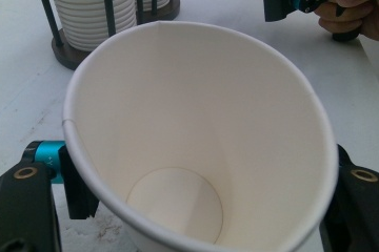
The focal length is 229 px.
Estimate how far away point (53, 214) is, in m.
0.054
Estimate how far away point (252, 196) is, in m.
0.083
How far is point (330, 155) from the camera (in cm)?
6.1
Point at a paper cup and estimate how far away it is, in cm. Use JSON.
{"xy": [198, 142], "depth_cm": 10.4}
